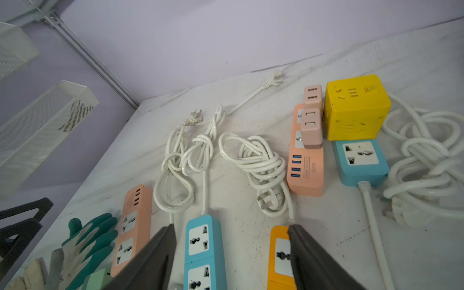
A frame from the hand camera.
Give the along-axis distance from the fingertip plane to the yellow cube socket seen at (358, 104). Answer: Something like 14.2 centimeters.
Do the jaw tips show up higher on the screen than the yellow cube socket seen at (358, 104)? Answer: No.
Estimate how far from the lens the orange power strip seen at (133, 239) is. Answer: Roughly 30.1 centimeters from the viewpoint.
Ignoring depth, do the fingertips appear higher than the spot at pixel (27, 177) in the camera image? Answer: No.
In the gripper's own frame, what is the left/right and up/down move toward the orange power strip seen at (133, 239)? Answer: Go 18.0 centimeters to the left and 19.7 centimeters down.
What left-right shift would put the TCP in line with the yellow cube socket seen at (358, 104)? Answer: Approximately 16.2 centimeters to the right.
